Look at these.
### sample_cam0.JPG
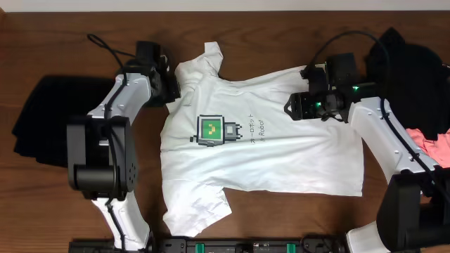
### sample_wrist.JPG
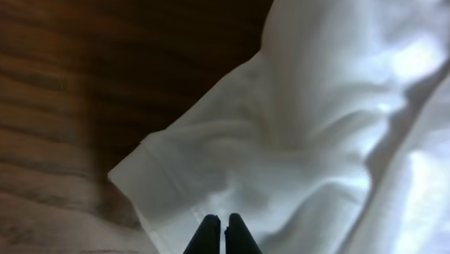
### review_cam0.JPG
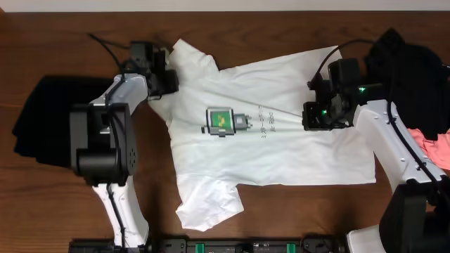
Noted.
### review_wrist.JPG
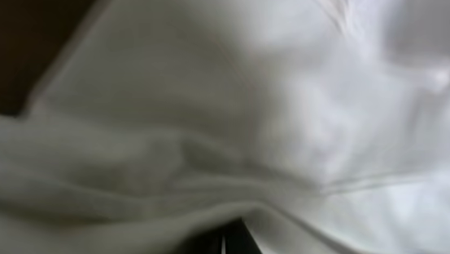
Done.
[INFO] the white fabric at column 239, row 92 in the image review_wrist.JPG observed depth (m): 0.136
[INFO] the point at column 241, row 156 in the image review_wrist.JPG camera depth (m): 0.137
